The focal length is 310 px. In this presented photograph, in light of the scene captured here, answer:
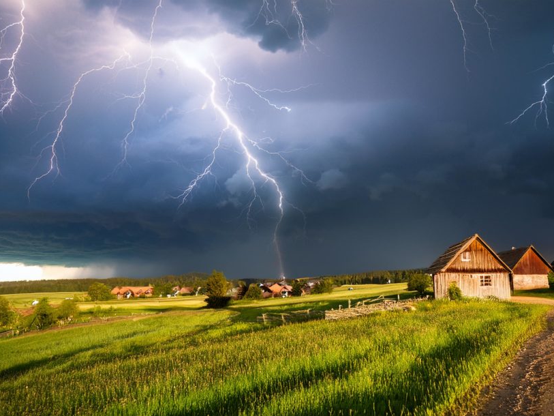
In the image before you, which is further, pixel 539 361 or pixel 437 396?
pixel 539 361

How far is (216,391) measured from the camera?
728 centimetres

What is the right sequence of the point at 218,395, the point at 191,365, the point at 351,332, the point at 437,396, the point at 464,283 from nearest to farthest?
the point at 437,396, the point at 218,395, the point at 191,365, the point at 351,332, the point at 464,283

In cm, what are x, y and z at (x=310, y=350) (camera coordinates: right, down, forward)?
(120, 493, 1079)

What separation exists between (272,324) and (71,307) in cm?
3333

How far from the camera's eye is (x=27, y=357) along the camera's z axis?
20.1 meters

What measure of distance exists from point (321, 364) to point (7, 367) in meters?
18.1

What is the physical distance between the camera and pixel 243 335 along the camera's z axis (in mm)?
19050

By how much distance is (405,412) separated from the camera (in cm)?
544

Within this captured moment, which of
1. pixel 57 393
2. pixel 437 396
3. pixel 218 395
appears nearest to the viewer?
pixel 437 396

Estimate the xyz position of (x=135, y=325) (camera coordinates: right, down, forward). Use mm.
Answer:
(-14408, 12173, 33940)

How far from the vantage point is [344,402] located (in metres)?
5.92

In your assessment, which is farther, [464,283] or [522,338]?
[464,283]

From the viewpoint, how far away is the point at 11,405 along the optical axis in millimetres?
8404

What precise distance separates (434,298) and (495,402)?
29.9 metres

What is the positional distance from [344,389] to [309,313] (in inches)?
826

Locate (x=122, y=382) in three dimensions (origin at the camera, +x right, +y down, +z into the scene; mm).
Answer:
(-4340, 4988, 9434)

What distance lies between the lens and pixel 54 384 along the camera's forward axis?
10408mm

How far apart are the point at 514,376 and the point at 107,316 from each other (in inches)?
2089

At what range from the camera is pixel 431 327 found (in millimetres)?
13394

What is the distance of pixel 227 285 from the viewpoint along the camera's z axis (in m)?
71.6

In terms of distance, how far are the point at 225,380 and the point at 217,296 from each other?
61939 mm

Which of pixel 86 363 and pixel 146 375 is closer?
pixel 146 375
